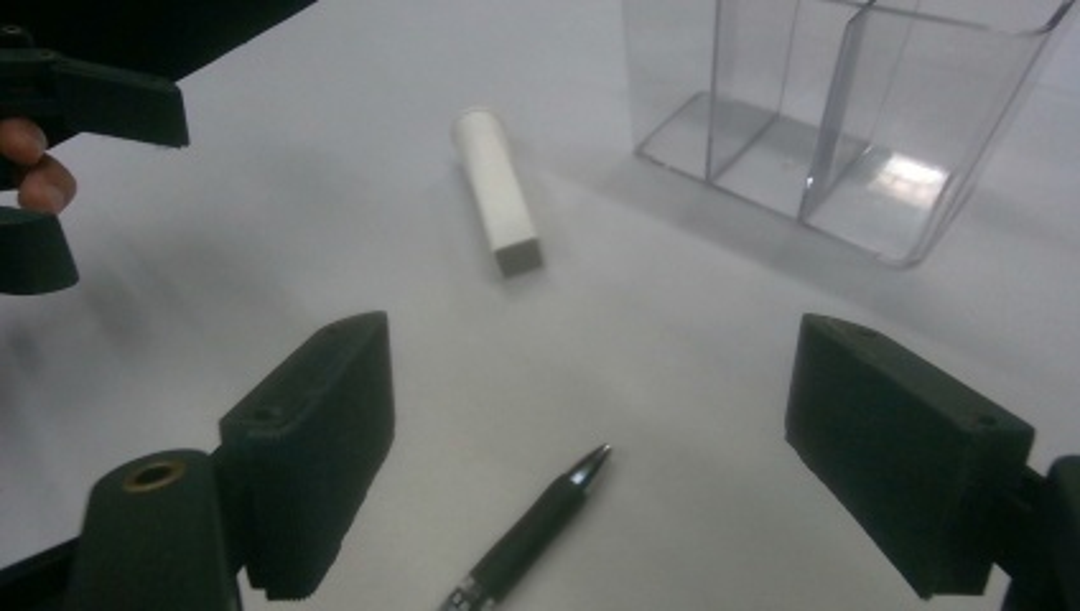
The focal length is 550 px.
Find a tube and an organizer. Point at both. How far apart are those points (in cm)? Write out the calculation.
Tube: pixel (503, 207), depth ~ 22.2 cm
Organizer: pixel (844, 115), depth ~ 17.1 cm
Difference across the image ~ 11.1 cm
Depth difference = 22.2 - 17.1 = 5.1 cm
Straight-line distance = sqrt(difference across the image**2 + depth difference**2) = sqrt(11.1**2 + 5.1**2) = 12.2 cm
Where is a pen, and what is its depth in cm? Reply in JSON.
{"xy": [528, 540], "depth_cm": 15.6}
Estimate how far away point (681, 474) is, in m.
0.168
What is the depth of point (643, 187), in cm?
24.5
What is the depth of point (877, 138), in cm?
16.8
